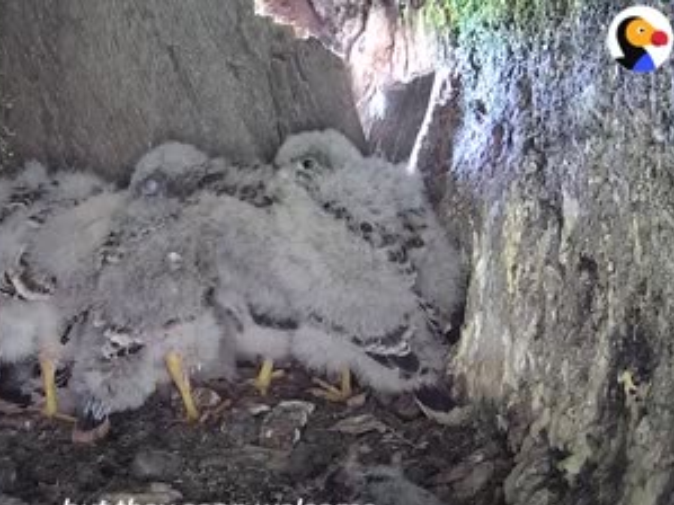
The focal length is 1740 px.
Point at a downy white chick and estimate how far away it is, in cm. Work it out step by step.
Position in the image: (147, 296)
Opposite edges: (98, 438), (181, 145)
Apparent size = sqrt((181 - 98)^2 + (438 - 145)^2) = 305 px
Real size: about 20.0 cm
Depth = focal length * real size / apparent size = 1740 * 20.0 / 305 = 114.1 cm
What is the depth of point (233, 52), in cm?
116.3
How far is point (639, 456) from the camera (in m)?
0.986
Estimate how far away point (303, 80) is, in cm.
116.3
